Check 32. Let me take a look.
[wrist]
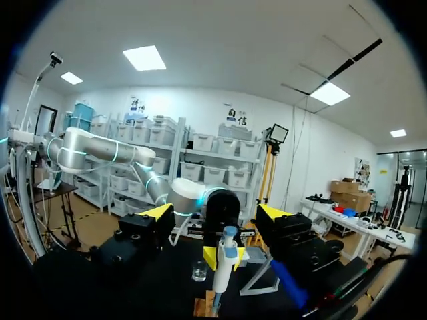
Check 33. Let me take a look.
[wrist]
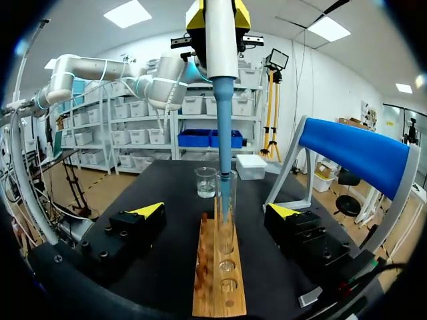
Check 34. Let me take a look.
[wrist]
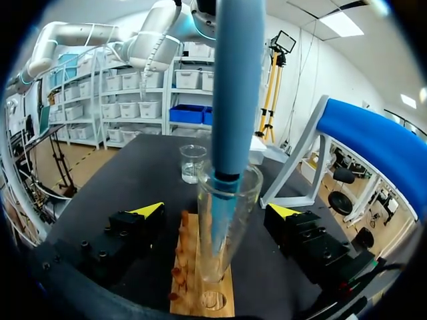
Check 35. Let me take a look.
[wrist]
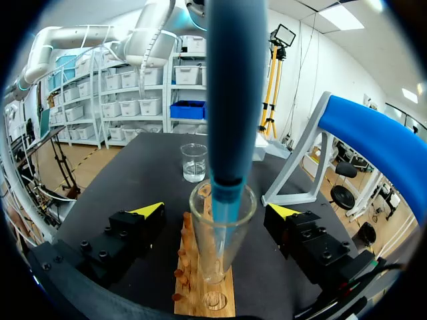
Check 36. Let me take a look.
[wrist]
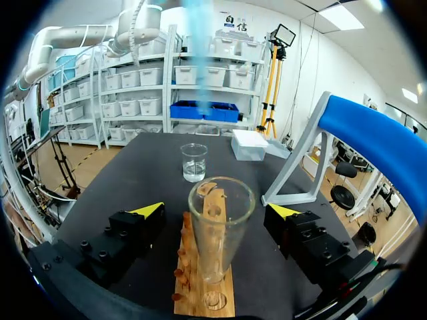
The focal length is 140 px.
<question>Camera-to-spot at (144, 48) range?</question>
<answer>By my estimate, the spot at (144, 48) is 1.23m from the camera.</answer>
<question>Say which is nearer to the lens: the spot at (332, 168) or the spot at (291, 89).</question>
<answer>Depth-wise, of the spot at (332, 168) and the spot at (291, 89), the nearer is the spot at (332, 168).</answer>
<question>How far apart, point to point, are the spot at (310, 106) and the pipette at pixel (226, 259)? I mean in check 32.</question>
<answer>The 3D distance between the spot at (310, 106) and the pipette at pixel (226, 259) comes to 3.11m.</answer>
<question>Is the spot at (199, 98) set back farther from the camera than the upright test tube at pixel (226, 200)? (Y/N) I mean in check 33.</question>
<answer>Y</answer>
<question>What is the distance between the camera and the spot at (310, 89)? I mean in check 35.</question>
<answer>The spot at (310, 89) is at a depth of 1.96m.</answer>
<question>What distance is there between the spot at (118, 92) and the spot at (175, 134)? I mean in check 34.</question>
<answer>A string stretched from the spot at (118, 92) to the spot at (175, 134) would measure 1.09m.</answer>
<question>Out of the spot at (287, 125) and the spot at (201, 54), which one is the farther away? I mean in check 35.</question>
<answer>Comparing how far the spot at (287, 125) and the spot at (201, 54) are from the camera, the farther is the spot at (287, 125).</answer>
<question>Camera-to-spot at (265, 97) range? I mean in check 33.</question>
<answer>The range from the camera to the spot at (265, 97) is 1.60m.</answer>
